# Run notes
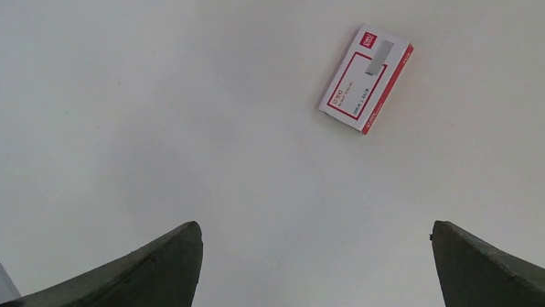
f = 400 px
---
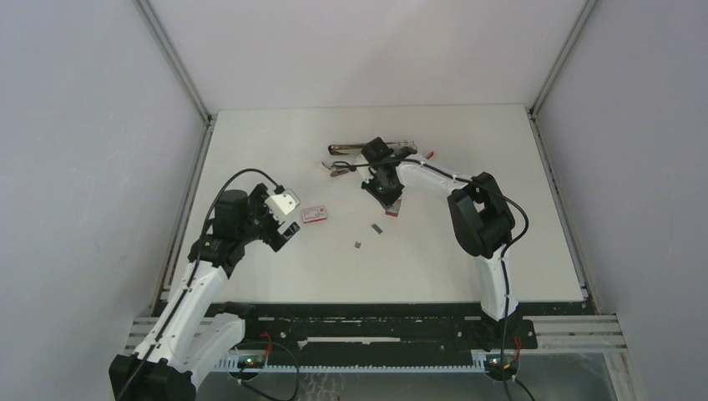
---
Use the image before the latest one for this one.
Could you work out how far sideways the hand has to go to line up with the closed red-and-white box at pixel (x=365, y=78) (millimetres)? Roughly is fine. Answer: right: 33 mm
